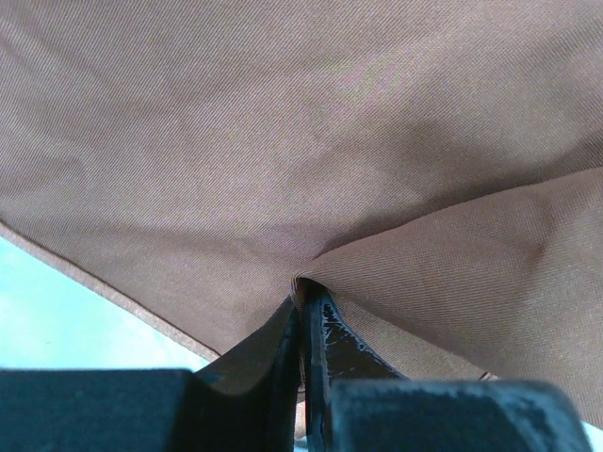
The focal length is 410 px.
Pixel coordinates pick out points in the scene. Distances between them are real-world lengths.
The distance of the point at (x=418, y=292) from the point at (x=346, y=201) is about 3.8 cm.
The distance from the camera to the point at (x=277, y=95) is 11.6 cm.
The depth of the point at (x=162, y=54) is 11.5 cm.
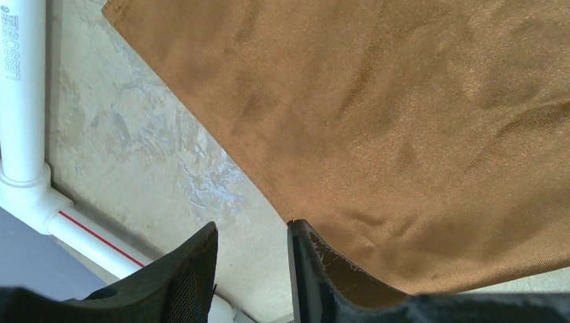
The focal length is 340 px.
The distance of the point at (x=197, y=44) from the point at (x=422, y=156) is about 12.2 cm.
The distance from the camera to the point at (x=197, y=44) is 16.8 cm.
The depth of the point at (x=422, y=156) is 15.8 cm.
